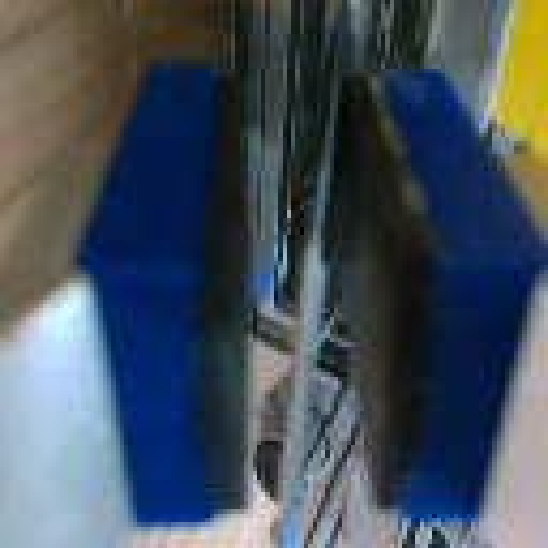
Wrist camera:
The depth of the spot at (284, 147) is 9.2 inches.
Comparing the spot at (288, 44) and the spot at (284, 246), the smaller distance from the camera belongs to the spot at (288, 44).
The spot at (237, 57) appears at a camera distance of 7.9 inches.
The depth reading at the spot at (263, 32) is 8.3 inches.
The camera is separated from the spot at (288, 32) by 8.5 inches.
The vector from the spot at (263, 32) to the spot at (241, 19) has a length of 0.7 inches.
